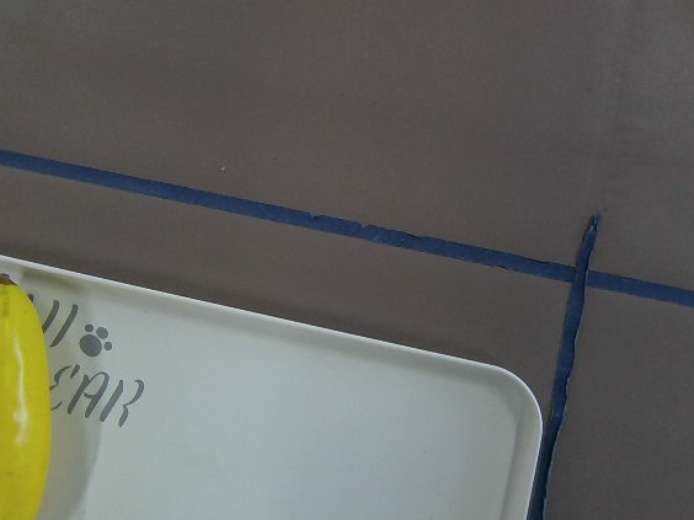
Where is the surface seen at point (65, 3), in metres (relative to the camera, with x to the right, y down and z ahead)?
(-0.183, -0.168, 0.372)

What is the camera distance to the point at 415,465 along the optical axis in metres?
0.335

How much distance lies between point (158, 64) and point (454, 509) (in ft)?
1.080

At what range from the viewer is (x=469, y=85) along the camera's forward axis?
0.364m

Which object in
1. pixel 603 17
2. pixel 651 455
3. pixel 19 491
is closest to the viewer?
pixel 19 491

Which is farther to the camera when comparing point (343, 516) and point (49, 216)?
point (49, 216)

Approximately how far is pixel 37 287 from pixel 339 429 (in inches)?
8.05

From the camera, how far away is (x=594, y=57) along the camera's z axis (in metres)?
0.365

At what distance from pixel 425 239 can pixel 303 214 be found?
77 millimetres

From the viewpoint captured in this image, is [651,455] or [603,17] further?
[603,17]

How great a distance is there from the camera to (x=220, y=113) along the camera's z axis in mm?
363

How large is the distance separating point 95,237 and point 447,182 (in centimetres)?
22.1

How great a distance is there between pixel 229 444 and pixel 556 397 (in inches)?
7.75

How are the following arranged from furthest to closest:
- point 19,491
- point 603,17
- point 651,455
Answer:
point 603,17
point 651,455
point 19,491

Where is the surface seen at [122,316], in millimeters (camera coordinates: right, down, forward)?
(-137, 35, 347)

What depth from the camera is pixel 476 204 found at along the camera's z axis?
355 millimetres

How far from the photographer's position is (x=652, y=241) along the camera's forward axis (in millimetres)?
352

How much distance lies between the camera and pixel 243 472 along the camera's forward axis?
1.102 feet

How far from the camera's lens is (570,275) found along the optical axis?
35.0cm

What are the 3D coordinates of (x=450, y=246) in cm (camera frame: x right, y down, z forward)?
(6.4, -0.8, 35.2)

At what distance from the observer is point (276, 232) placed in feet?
1.161

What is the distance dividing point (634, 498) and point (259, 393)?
9.02 inches

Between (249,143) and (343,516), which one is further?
(249,143)
